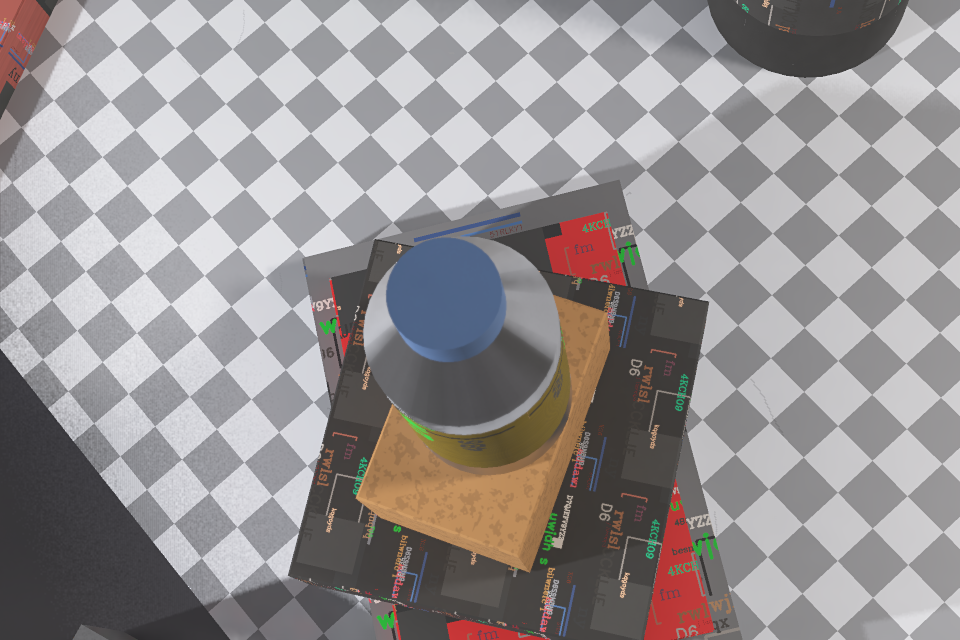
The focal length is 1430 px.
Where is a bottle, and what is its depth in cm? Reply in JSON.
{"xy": [471, 353], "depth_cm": 37.1}
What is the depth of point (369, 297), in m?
0.546
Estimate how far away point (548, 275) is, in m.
0.540
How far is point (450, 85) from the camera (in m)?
0.642
